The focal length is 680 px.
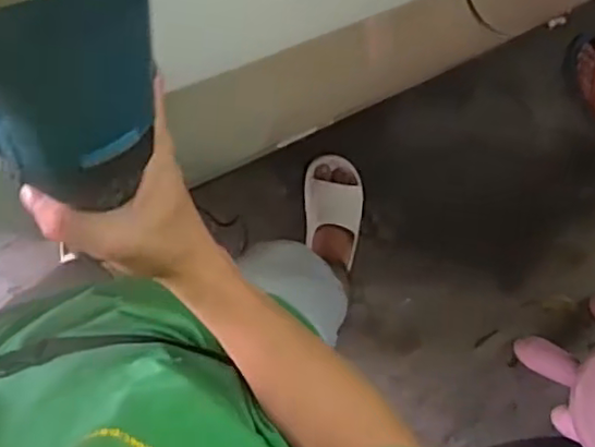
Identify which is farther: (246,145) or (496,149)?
(496,149)

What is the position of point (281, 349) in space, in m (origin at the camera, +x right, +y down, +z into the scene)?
(-0.010, 0.084, 0.451)

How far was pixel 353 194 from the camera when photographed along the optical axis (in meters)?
1.347

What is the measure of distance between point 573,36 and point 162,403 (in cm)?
120.9

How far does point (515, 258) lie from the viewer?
4.713 ft

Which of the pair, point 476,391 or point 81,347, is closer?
point 81,347

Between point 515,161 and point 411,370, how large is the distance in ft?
1.591

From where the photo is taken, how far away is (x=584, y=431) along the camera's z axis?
4.000 feet

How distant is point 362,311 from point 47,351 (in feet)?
3.052

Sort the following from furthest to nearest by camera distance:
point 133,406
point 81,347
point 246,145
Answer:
point 246,145 → point 81,347 → point 133,406

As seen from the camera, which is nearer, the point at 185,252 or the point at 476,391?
the point at 185,252

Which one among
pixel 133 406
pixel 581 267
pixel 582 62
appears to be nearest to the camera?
pixel 133 406

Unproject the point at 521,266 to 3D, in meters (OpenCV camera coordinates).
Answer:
(0.488, 0.094, 1.438)

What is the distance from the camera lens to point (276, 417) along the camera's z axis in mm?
455

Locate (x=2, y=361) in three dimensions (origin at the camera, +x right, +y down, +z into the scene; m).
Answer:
(-0.207, 0.098, 0.497)

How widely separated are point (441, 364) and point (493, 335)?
138 mm

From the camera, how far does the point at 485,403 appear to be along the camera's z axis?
1430 millimetres

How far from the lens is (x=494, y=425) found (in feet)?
4.650

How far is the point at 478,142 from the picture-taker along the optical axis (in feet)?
4.482

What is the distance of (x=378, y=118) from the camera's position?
4.288 ft

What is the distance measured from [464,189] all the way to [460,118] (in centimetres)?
14.8

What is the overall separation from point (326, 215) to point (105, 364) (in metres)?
0.907

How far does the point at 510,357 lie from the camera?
1.439 meters
